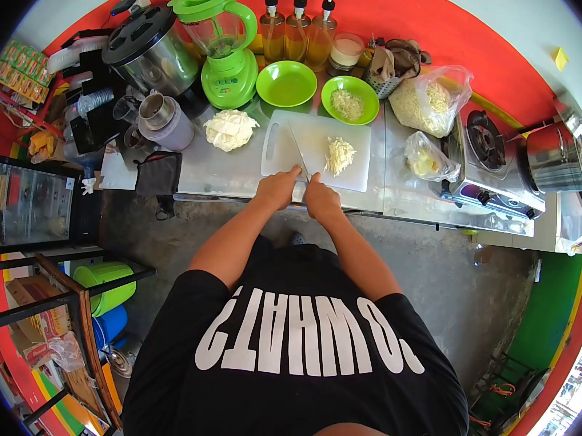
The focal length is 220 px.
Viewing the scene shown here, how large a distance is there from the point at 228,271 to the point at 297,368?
0.198m

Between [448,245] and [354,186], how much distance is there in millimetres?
1301

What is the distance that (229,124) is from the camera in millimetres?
534

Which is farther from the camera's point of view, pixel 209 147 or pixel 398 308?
pixel 209 147

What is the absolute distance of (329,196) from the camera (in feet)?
1.653

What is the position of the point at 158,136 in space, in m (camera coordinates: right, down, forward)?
(-0.340, -0.207, 0.469)

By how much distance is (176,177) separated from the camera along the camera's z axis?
59.5cm

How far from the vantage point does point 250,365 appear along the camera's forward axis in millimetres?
186

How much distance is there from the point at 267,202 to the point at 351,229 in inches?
7.08

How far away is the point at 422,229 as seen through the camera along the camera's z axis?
1.403 metres

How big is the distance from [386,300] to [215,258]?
294 millimetres

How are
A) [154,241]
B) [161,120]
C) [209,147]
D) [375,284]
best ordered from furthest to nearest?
[154,241] > [209,147] > [161,120] > [375,284]

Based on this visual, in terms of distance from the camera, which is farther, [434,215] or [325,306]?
[434,215]

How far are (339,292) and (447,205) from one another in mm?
545

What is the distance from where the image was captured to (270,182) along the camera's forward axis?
20.07 inches

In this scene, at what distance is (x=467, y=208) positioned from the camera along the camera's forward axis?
2.044ft

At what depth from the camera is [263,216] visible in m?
0.439

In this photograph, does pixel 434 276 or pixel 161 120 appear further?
pixel 434 276

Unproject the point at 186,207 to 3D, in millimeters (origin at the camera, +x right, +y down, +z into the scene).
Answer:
(-699, -69, 1375)

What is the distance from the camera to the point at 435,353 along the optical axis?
0.219 metres

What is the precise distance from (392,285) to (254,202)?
31.6 centimetres

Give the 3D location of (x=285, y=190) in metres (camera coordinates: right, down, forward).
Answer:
(-0.013, -0.064, 0.512)

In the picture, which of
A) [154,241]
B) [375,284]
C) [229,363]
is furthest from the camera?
[154,241]
